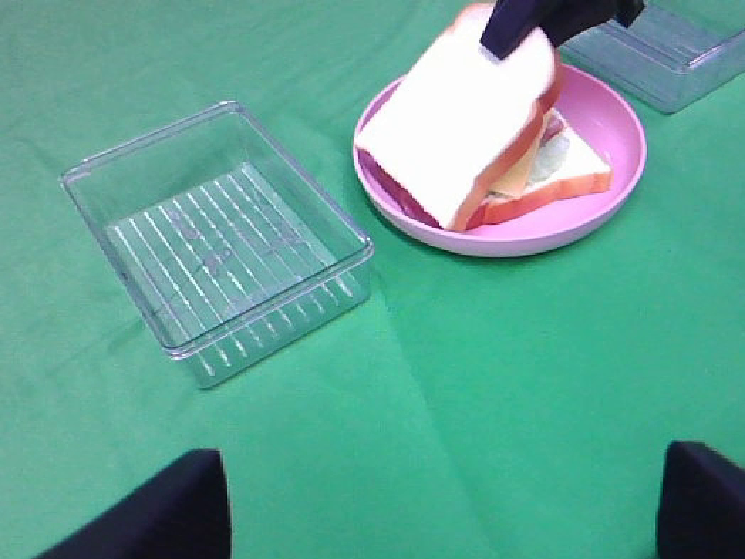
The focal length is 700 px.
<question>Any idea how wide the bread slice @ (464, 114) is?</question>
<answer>about 5.2 inches</answer>
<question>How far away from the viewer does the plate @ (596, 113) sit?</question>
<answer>about 21.4 inches</answer>
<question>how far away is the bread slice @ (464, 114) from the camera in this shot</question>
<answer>about 18.3 inches</answer>
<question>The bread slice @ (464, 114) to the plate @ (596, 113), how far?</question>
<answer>about 5.2 inches</answer>
